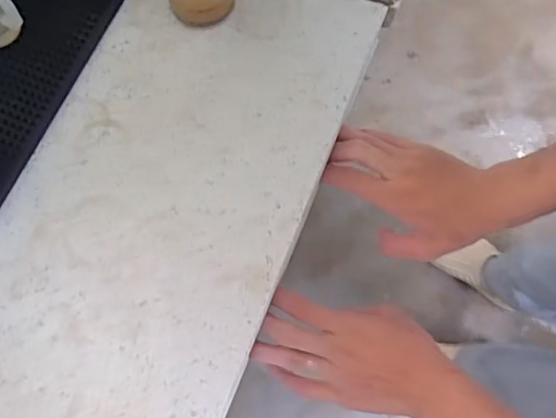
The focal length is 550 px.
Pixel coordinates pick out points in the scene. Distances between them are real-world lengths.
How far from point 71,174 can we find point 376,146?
0.278m

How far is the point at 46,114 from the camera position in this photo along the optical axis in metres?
0.479

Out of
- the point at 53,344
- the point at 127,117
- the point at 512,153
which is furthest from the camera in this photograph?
the point at 512,153

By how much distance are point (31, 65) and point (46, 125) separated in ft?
0.202

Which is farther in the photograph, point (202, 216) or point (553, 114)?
point (553, 114)

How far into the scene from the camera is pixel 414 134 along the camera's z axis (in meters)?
1.326

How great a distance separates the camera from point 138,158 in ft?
1.569

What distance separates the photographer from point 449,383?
0.469 metres

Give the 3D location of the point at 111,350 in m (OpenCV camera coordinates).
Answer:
(-0.133, 0.111, 0.439)

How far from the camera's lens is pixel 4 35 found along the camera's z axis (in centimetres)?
47.1

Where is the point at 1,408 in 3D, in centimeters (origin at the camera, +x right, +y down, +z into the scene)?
(-21.2, 15.2, 42.3)

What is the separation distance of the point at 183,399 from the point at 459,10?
4.039 ft

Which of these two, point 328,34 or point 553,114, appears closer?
point 328,34

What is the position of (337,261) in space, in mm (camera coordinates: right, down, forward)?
(129, 112, 1241)

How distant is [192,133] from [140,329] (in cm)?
17.2

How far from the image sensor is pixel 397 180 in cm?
50.7

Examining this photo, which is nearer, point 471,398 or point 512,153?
point 471,398

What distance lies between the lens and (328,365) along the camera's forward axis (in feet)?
1.632

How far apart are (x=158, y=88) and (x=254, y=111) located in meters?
0.091

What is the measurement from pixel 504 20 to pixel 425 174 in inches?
40.93

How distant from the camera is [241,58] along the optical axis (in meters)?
0.501

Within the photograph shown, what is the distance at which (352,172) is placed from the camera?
521mm

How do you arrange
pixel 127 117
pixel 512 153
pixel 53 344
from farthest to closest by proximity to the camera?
pixel 512 153 > pixel 127 117 > pixel 53 344
